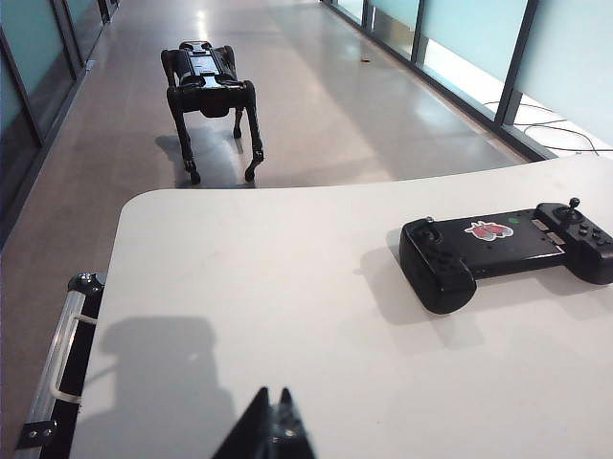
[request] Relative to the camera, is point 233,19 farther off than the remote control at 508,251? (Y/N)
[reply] Y
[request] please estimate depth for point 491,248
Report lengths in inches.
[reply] Around 17.8 in
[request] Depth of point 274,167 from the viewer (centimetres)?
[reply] Around 204.8 cm
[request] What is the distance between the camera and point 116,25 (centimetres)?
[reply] Around 410.7 cm
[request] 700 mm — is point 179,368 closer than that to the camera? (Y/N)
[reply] Y
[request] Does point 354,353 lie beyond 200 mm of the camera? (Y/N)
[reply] Y
